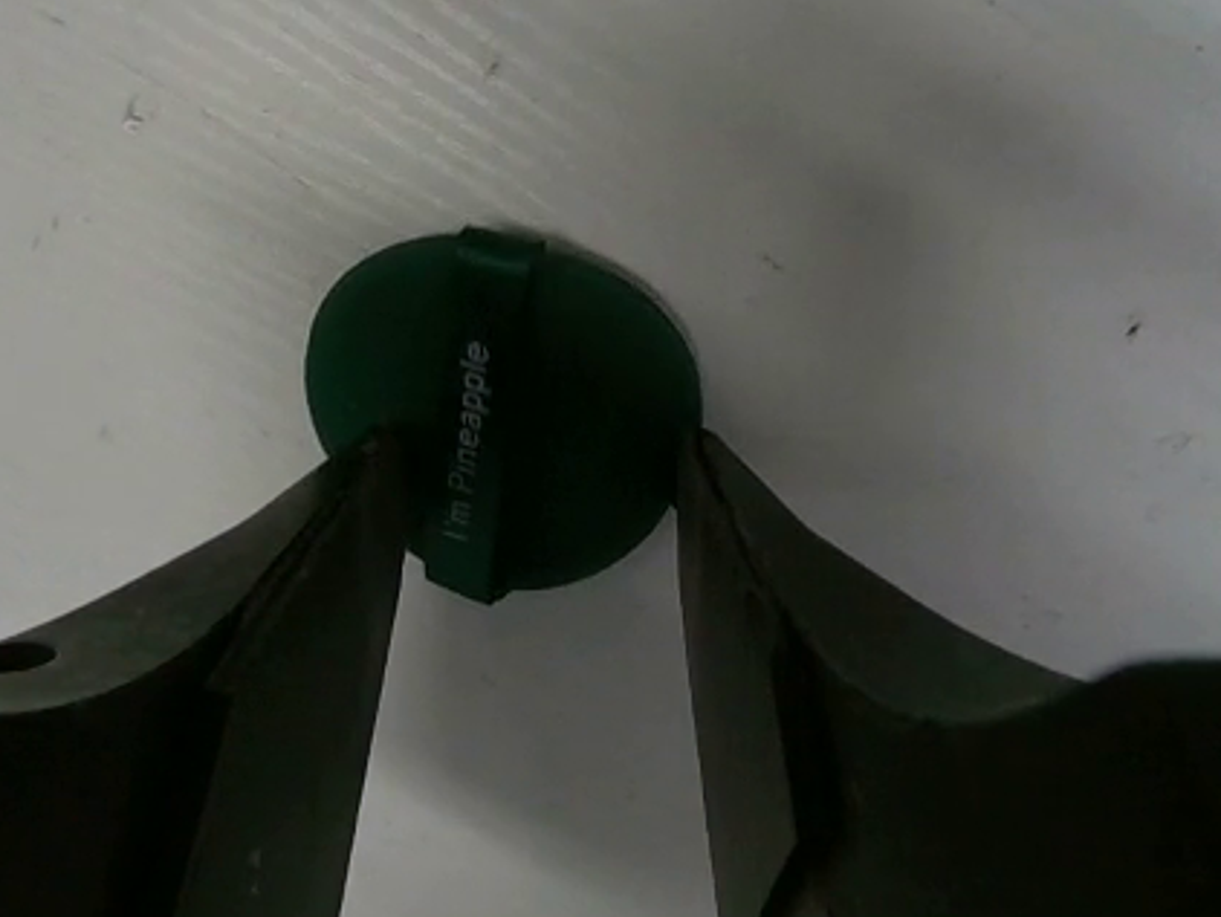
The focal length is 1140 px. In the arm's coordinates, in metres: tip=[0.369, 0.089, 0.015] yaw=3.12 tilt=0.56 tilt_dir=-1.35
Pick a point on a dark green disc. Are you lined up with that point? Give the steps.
Dark green disc: pixel (533, 371)
Spot straight below the gripper: (540, 455)
Offset right in the picture ≈ 0.001 m
Offset up in the picture ≈ 0.013 m
Picture right, in the arm's axes = (cos(yaw), sin(yaw)) = (cos(3.12), sin(3.12)) = (-1.000, 0.022)
Picture up, in the arm's axes = (-sin(yaw), cos(yaw)) = (-0.022, -1.000)
Move = offset right × picture right + offset up × picture up = 0.001 × (-1.000, 0.022) + 0.013 × (-0.022, -1.000) = (-0.001, -0.013) m
New position = tip + move = (0.369, 0.089) + (-0.001, -0.013) = (0.368, 0.076) m
Length of the move = √((-0.001)² + (-0.013)²) = 0.013 m
Lined up (within 0.02 m)? 0.013 < 0.02, so yes
